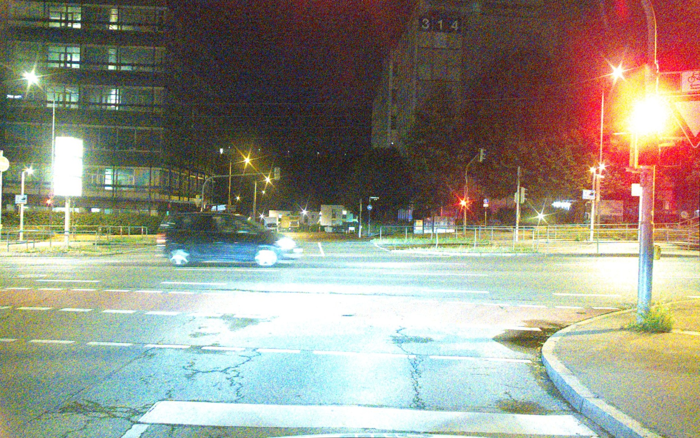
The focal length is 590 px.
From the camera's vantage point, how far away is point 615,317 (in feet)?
32.0

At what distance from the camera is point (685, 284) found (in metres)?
15.1

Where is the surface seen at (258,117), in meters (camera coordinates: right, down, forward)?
(-5.17, -4.96, 31.32)

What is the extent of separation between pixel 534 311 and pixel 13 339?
8.05 m

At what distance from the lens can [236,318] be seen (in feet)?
30.1

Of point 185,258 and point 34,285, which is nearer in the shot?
point 34,285

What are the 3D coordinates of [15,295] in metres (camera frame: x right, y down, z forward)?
(-6.50, 1.44, 11.23)

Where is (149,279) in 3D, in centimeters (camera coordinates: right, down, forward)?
(-503, 149, 1435)

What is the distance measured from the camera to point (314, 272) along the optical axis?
55.0ft

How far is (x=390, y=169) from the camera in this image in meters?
58.4

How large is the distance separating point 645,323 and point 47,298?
33.4ft

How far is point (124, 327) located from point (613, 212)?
2116 inches

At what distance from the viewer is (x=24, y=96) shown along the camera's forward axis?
58820 mm

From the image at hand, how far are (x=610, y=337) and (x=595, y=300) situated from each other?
4518 millimetres

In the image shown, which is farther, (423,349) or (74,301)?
(74,301)

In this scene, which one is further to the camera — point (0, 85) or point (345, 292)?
point (0, 85)

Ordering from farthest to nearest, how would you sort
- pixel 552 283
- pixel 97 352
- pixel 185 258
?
pixel 185 258, pixel 552 283, pixel 97 352

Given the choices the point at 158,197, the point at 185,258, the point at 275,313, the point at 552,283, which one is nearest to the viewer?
the point at 275,313

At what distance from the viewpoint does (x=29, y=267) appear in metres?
18.2

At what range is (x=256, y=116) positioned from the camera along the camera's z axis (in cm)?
3126

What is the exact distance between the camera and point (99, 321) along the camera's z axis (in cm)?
856

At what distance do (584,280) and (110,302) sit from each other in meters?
11.8

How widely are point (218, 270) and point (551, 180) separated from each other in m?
41.8
